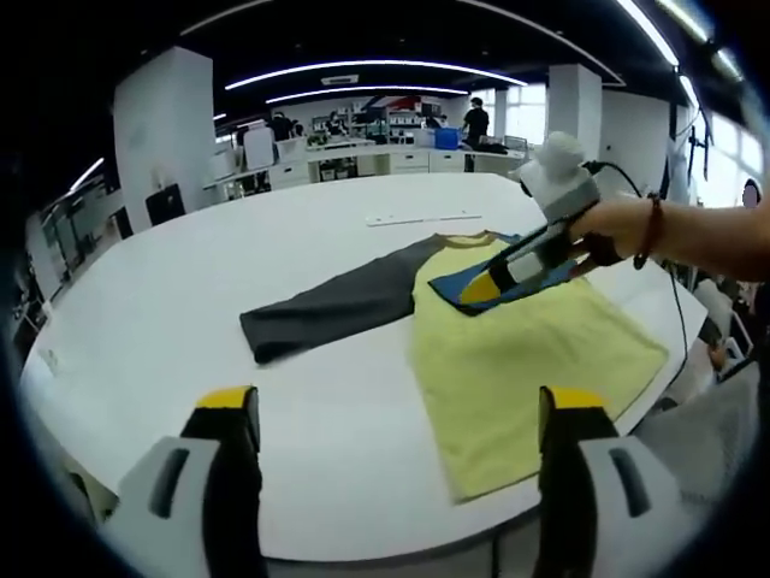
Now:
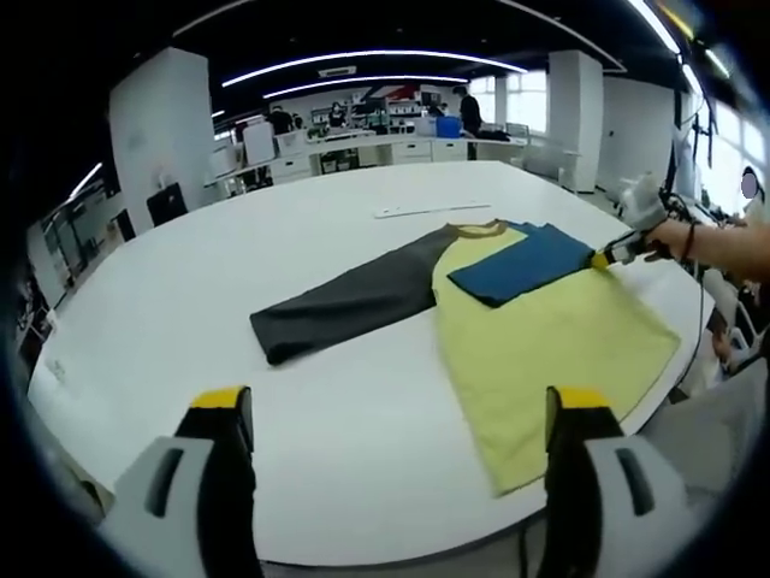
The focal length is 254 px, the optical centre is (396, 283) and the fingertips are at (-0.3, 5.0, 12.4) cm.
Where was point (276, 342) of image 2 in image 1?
[263, 342]
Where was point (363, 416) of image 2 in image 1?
[341, 415]
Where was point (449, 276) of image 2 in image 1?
[430, 283]
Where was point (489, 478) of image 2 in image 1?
[450, 485]
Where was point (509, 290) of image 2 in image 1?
[489, 299]
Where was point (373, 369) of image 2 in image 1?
[354, 370]
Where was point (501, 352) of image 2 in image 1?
[475, 359]
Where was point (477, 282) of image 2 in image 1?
[456, 290]
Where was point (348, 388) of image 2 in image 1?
[329, 388]
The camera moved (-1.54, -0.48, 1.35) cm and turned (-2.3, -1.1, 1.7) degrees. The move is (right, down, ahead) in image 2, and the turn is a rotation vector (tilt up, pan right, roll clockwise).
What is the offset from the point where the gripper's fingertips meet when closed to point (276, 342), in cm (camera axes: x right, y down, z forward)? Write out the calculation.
Same point in image 1: (263, 342)
Lens distortion: too large to triangulate
Depth by eye ≈ 26.7 cm
Right of the camera ≈ -14.0 cm
Down from the camera ≈ 6.9 cm
From the fingertips = (right, down, depth) - fingertips = (-14.0, 6.9, 26.7) - (-0.3, 5.0, 12.4) = (-13.7, 1.9, 14.3) cm
Between the fingers? no
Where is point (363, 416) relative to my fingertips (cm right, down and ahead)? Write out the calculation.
Same point in image 1: (341, 415)
Lens distortion: too large to triangulate
Depth by eye ≈ 21.1 cm
Right of the camera ≈ -3.0 cm
Down from the camera ≈ 12.2 cm
From the fingertips = (right, down, depth) - fingertips = (-3.0, 12.2, 21.1) - (-0.3, 5.0, 12.4) = (-2.7, 7.2, 8.7) cm
Between the fingers? no
